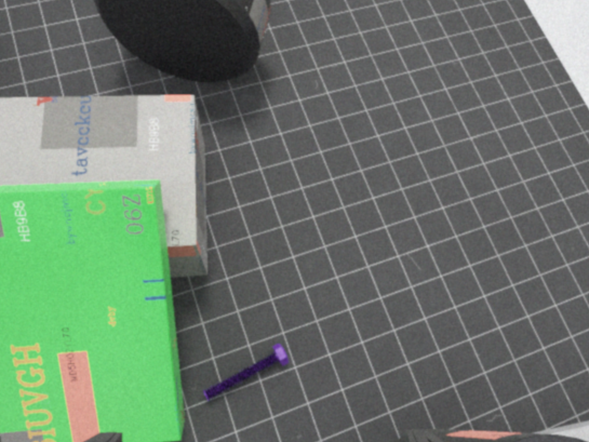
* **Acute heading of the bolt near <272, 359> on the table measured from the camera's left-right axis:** 28°
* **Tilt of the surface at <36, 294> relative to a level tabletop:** 36°
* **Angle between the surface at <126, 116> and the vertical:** 90°
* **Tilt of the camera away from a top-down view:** 21°
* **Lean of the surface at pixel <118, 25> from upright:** 0°
